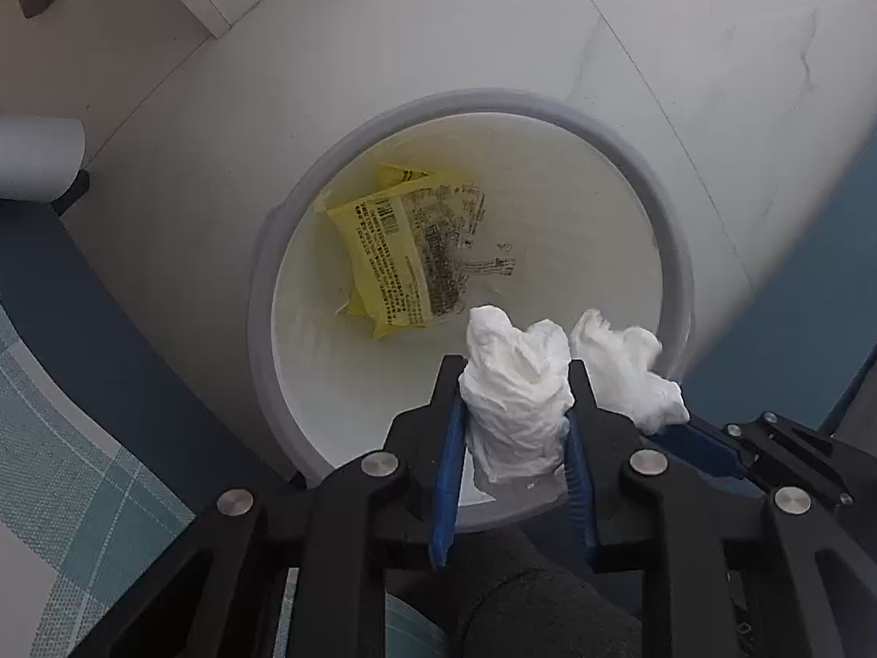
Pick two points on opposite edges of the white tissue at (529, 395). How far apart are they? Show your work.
Physical size ≈ 2.2 cm
Edge pixels: (464, 400), (570, 393)
Apparent size = √((570 - 464)² + (400 - 393)²) = 106 px
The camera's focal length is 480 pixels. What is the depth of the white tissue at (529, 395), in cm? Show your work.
Depth = focal length · physical size / apparent size = 480 · 2.2 / 106 = 10.0 cm
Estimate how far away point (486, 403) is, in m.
0.093
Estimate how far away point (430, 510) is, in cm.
6.7
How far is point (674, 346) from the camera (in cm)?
22.4
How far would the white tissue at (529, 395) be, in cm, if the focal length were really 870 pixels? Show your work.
Depth = focal length · physical size / apparent size = 870 · 2.2 / 106 = 18.1 cm
